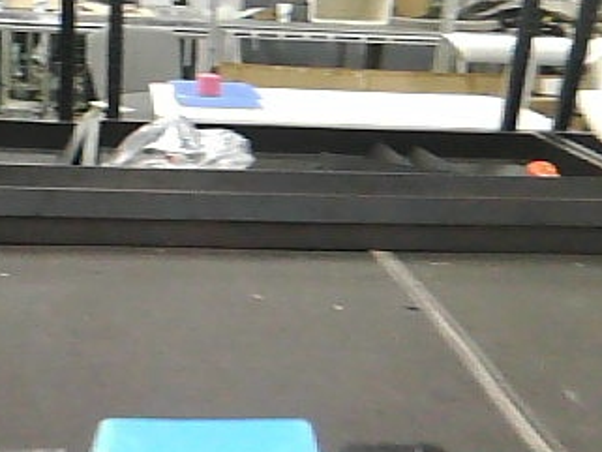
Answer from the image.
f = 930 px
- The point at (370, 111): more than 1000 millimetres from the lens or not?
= yes
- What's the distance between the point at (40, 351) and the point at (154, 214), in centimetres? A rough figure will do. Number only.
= 31
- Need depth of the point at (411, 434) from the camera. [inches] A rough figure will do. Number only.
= 31
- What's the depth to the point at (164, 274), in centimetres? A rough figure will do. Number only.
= 108
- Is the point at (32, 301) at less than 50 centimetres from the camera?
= no
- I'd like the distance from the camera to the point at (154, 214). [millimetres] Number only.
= 1139
